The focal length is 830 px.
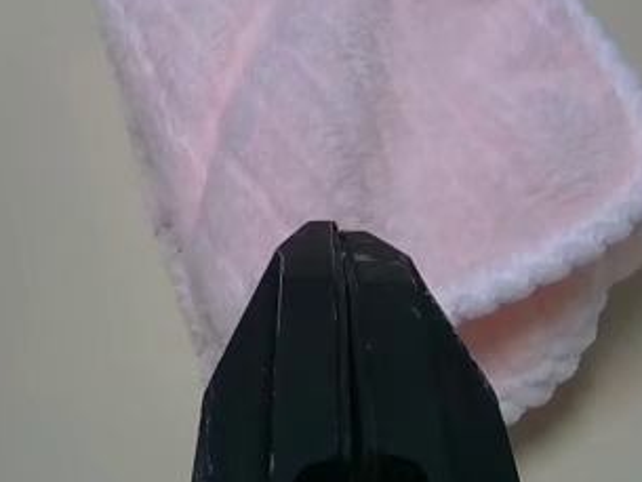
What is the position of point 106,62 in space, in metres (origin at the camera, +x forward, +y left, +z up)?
(0.268, 0.072, 0.060)

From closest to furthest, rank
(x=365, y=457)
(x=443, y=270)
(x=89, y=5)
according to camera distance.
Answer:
(x=365, y=457), (x=443, y=270), (x=89, y=5)

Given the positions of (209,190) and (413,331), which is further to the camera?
(209,190)

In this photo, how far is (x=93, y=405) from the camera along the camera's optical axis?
189 mm

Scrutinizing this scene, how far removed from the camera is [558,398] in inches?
8.24

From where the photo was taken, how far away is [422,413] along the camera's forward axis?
3.39 inches

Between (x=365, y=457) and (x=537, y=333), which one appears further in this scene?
(x=537, y=333)

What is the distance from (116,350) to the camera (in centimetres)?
19.9

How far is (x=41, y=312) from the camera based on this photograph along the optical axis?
20.3 cm

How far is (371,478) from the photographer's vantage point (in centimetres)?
8.2

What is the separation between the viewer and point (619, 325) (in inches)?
8.91

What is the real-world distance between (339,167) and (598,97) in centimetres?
7.5

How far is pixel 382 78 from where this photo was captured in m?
0.22

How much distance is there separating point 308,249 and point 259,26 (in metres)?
0.14

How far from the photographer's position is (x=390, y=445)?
0.08m

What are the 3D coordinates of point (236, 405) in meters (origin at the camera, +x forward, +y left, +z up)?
(0.089, 0.009, -0.018)

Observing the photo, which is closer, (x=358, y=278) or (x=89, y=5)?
(x=358, y=278)

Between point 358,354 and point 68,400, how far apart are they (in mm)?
116

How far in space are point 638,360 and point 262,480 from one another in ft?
0.54

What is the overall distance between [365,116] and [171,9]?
0.07 metres

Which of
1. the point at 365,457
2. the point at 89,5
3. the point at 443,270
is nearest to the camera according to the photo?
the point at 365,457

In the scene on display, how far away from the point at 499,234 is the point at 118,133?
11.9cm

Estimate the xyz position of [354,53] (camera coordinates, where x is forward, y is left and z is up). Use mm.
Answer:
(222, -9, 51)
